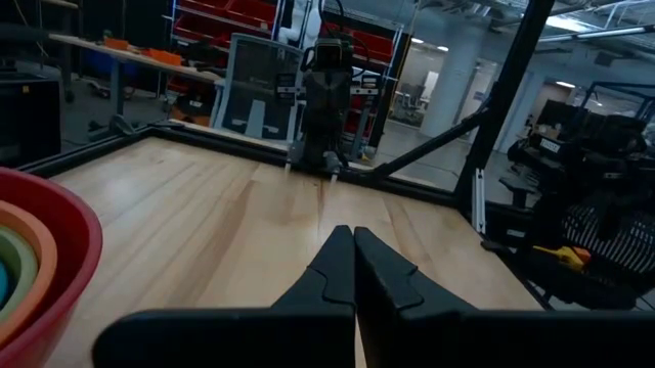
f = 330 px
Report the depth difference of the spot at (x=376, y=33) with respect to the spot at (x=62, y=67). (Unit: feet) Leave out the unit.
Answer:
2.4
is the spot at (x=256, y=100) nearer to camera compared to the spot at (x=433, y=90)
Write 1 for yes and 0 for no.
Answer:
1
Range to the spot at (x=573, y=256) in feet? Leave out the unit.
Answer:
3.8
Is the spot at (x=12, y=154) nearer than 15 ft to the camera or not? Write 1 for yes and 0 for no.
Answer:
1
